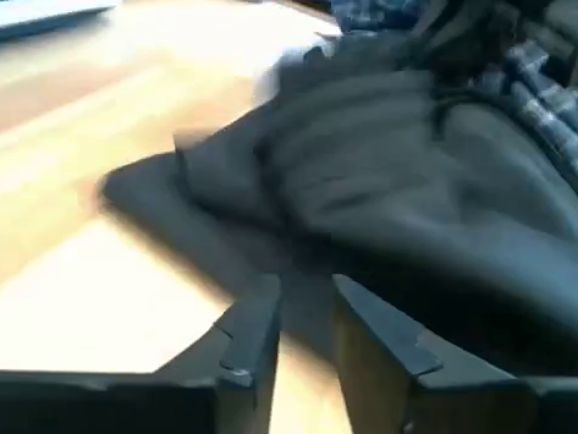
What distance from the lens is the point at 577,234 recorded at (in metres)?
0.201

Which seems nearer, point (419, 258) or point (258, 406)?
point (258, 406)

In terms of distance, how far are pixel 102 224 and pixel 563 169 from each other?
268mm

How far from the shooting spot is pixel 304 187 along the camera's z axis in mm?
209

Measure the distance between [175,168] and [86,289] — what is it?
0.095 meters

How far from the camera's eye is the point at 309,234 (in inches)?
7.73

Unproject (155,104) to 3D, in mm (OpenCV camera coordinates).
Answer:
(-103, -87, 298)

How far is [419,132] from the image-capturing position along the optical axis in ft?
0.771

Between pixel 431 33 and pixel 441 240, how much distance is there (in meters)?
0.220

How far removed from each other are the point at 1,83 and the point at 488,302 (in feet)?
1.090

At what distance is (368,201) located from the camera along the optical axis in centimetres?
19.7

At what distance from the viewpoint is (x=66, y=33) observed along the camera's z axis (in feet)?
1.140

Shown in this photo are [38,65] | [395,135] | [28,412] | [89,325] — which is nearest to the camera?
[28,412]

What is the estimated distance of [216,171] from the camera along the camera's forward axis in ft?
0.751

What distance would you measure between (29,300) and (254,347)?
0.147m

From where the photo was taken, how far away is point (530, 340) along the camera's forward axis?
0.584ft

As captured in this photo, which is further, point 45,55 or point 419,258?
point 45,55

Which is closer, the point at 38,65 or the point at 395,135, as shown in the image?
the point at 395,135

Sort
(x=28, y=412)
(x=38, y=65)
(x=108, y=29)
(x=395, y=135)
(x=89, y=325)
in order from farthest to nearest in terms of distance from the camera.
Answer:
(x=108, y=29)
(x=38, y=65)
(x=395, y=135)
(x=89, y=325)
(x=28, y=412)

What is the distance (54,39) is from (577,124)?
0.466 m

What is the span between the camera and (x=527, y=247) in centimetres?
18.9

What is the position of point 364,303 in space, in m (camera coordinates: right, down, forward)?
(0.016, 0.018, 0.084)

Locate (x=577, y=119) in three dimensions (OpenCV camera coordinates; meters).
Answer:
(0.250, -0.085, 0.364)
